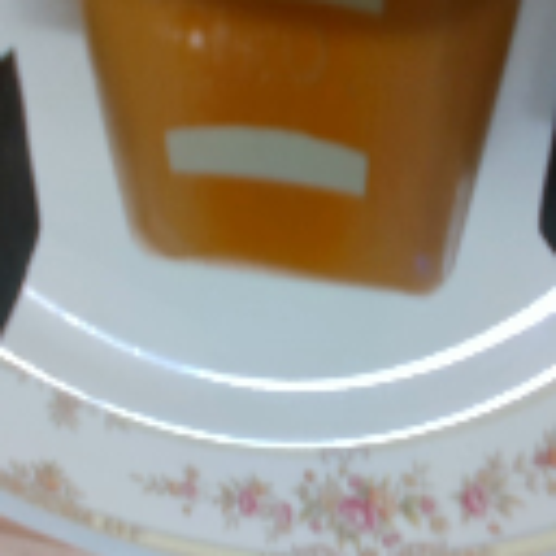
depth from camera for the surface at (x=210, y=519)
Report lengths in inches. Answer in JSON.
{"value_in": 5.2}
